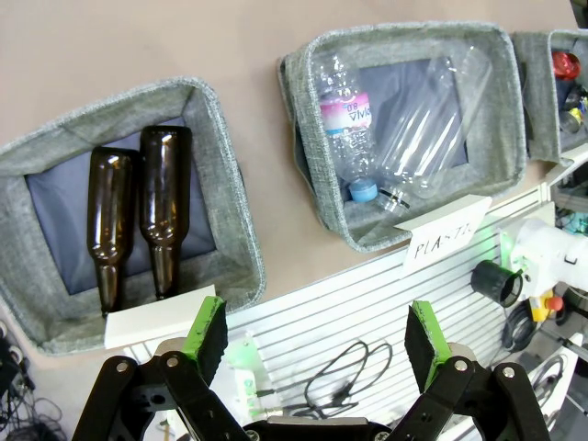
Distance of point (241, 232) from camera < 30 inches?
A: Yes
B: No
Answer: A
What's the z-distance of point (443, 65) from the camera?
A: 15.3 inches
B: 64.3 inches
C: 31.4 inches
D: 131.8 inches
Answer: A
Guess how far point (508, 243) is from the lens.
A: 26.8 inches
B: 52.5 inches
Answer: A
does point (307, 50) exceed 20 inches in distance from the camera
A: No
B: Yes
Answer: A
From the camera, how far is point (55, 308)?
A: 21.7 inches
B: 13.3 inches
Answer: B
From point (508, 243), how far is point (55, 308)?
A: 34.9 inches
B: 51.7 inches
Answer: A
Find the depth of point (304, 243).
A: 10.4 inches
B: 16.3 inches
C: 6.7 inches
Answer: B
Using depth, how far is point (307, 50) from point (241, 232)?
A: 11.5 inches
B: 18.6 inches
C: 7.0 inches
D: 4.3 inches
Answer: C
